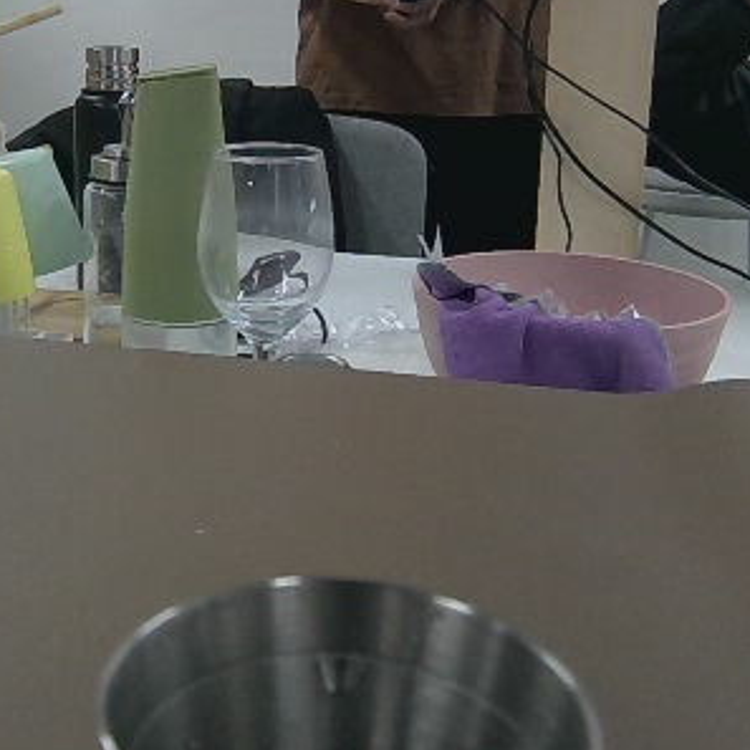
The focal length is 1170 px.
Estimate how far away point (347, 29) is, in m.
1.627
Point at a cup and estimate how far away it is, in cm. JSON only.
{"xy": [291, 713], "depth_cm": 13.5}
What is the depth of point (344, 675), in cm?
13.5
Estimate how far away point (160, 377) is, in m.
0.553
